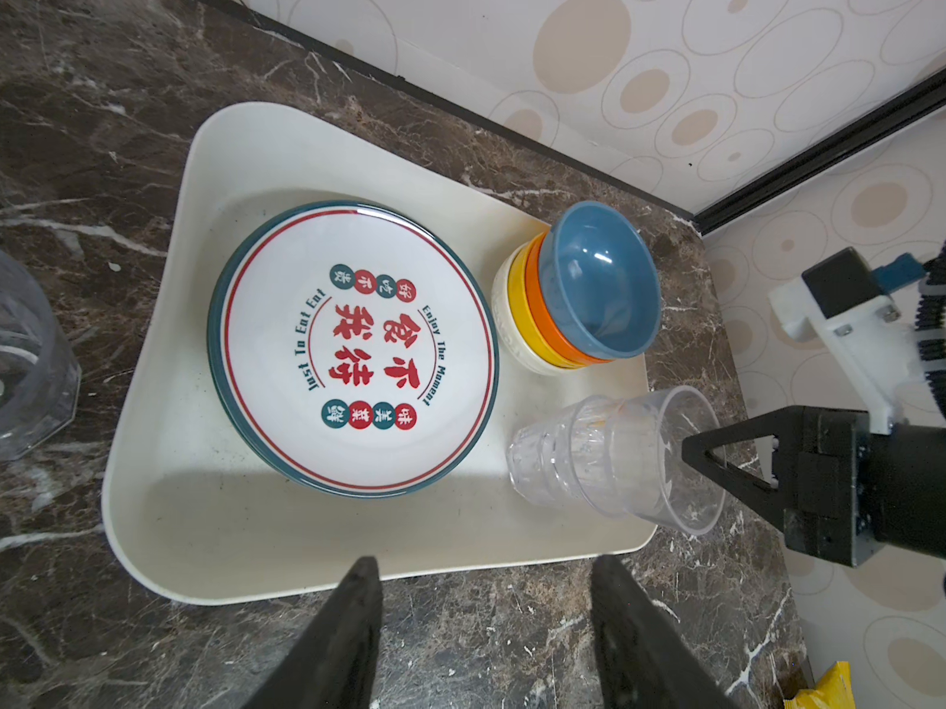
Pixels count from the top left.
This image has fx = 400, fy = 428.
Question: Is a right pan the correct fix for the shallow white rectangular bin at 220,533 being off-centre? Answer in JSON.
Answer: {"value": "no"}

Question: If something struck the shallow white rectangular bin at 220,533 on its left as seen in the photo, would the shallow white rectangular bin at 220,533 move toward the edge or the middle of the frame? Answer in JSON.
Answer: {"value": "the middle"}

